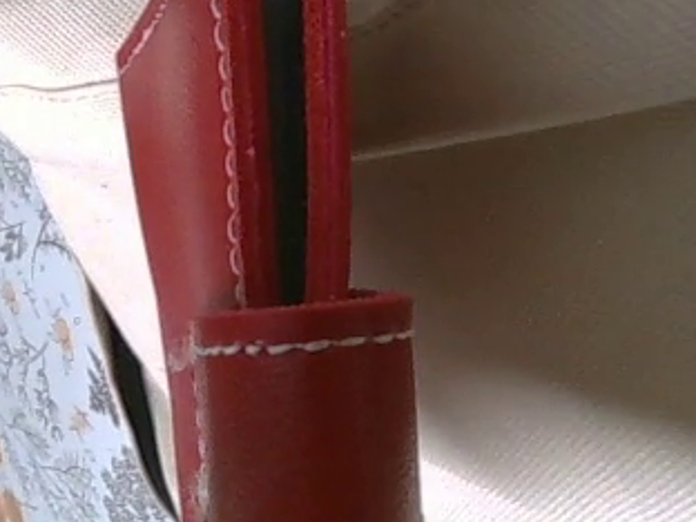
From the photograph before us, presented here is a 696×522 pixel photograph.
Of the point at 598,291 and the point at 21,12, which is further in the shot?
the point at 21,12

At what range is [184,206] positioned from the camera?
9.0cm

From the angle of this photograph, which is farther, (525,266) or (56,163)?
(56,163)

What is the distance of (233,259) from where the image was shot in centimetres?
7.7

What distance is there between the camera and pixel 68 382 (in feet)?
1.302

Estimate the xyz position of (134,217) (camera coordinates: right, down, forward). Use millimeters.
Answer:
(-49, -10, 196)

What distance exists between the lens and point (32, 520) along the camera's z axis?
0.487 m

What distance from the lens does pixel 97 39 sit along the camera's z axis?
149mm

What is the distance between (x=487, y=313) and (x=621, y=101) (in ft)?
0.141

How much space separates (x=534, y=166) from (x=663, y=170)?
17mm

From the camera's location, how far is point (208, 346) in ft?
0.220

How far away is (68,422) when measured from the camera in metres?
0.409

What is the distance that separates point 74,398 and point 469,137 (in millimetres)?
331

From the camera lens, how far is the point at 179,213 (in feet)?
0.303

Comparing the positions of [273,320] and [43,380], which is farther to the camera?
[43,380]

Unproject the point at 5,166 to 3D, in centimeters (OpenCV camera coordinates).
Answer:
(-15.8, -4.4, 38.9)

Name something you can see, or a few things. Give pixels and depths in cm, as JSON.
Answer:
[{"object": "red wallet", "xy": [264, 139], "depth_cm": 7.4}]
